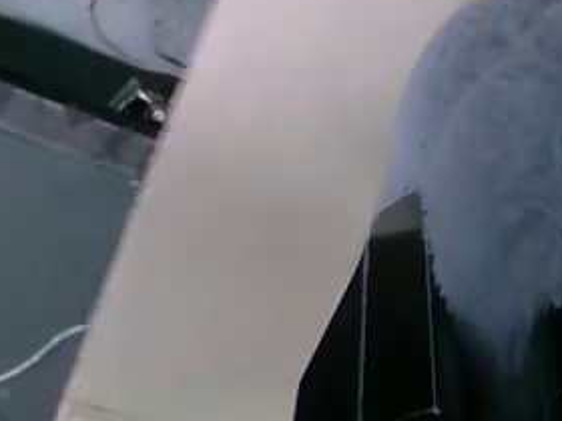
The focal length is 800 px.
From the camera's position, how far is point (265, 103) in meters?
0.123

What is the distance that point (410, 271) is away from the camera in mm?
72

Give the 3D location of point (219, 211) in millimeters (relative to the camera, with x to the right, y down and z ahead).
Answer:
(-9, 0, 130)

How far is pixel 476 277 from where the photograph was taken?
0.220ft

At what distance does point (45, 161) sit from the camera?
889 mm

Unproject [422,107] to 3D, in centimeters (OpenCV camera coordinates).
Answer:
(1.6, -1.2, 8.8)

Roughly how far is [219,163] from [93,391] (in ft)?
0.158

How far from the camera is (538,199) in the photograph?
65 millimetres

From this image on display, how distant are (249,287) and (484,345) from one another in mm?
72

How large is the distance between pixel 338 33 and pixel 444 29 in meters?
0.026

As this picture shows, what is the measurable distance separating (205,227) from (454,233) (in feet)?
0.223

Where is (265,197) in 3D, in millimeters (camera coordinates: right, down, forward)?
(-2, -2, 129)

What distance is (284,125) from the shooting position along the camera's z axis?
124 millimetres

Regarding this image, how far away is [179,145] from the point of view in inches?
5.01

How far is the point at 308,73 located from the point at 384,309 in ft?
0.196

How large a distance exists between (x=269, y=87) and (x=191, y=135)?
0.048ft

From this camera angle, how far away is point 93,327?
0.461 ft

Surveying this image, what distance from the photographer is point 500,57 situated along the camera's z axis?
0.259 feet
